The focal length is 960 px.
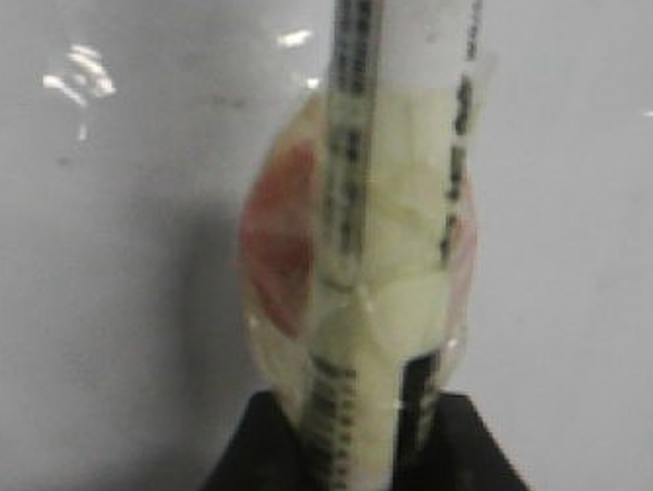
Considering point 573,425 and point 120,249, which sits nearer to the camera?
point 120,249

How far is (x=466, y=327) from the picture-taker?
6.07 inches

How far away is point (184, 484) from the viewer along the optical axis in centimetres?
14.5

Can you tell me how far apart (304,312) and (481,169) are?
0.197 feet

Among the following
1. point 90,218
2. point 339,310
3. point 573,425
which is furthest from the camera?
point 573,425

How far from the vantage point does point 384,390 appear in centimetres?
9.2

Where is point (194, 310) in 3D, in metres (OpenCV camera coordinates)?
(-0.019, 0.009, 0.139)

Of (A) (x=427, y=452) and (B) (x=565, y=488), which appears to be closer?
(A) (x=427, y=452)

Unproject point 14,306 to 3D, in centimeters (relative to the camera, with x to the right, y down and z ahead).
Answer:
(-4.1, 0.8, 13.1)

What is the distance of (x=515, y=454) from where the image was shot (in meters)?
0.163

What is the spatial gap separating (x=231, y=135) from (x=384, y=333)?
54mm

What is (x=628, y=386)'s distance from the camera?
0.549ft

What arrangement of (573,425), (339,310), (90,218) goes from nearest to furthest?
(339,310) < (90,218) < (573,425)

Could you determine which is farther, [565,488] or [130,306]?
[565,488]

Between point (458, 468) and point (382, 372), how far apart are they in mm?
13

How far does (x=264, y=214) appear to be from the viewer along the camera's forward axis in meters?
0.107

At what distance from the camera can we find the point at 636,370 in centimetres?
16.7

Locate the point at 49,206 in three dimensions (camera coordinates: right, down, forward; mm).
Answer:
(-37, -5, 129)

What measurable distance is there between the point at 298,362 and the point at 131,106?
4.9 centimetres

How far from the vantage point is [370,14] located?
81 millimetres

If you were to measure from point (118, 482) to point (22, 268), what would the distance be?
1.35 inches

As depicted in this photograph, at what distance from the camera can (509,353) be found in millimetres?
158

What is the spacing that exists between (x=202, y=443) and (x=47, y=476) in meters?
0.021
